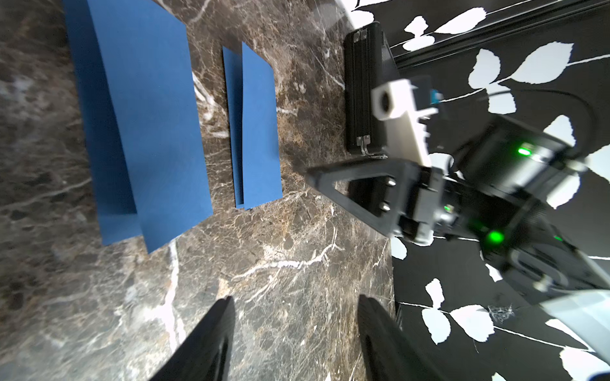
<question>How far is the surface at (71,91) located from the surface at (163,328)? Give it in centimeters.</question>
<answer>12</answer>
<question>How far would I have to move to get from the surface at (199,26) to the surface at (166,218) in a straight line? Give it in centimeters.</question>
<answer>13</answer>
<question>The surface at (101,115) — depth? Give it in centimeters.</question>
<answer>10</answer>
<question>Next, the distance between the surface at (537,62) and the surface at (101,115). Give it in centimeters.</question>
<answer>82</answer>
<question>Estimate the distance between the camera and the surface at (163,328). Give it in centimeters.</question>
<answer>12</answer>
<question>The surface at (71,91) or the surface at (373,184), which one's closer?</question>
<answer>surface at (71,91)</answer>
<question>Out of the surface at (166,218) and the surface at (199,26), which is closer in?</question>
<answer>surface at (166,218)</answer>
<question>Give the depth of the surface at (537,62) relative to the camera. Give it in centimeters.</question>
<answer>53</answer>
